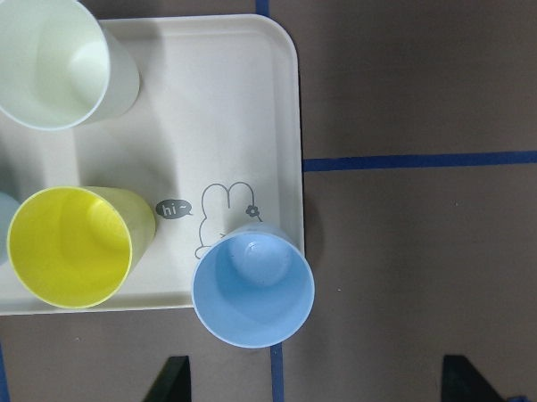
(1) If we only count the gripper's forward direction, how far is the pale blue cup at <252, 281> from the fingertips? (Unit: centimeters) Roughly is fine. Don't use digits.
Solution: eighteen centimetres
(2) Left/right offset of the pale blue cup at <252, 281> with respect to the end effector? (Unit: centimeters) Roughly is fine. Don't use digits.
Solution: left four centimetres
